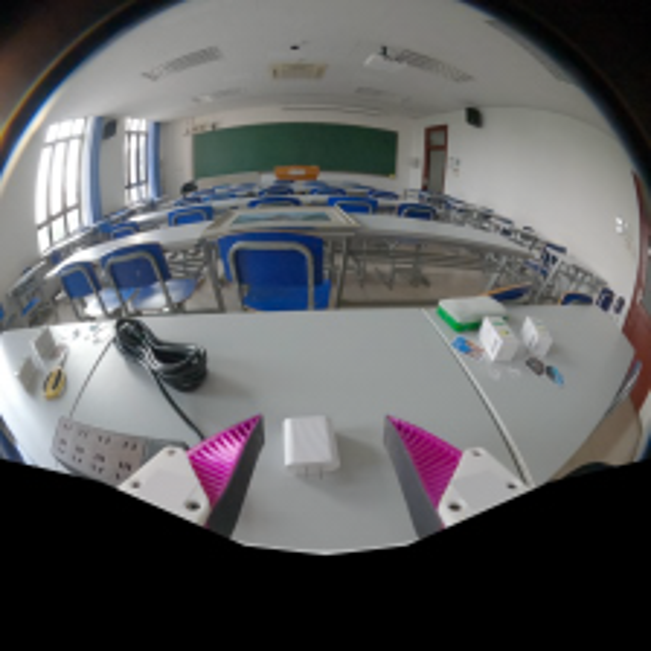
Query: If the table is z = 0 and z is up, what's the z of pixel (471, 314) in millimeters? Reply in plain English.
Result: It's 31 mm up.
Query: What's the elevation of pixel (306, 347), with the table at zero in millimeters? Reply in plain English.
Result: It's 0 mm up.
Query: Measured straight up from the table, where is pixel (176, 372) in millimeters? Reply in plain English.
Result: It's 35 mm up.
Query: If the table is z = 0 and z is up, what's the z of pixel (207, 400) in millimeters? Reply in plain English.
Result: It's 0 mm up.
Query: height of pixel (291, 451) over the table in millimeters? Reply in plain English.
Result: It's 27 mm up.
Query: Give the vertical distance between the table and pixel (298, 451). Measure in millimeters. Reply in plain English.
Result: It's 27 mm up.
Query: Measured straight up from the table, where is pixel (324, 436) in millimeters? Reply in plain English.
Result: Its height is 27 mm.
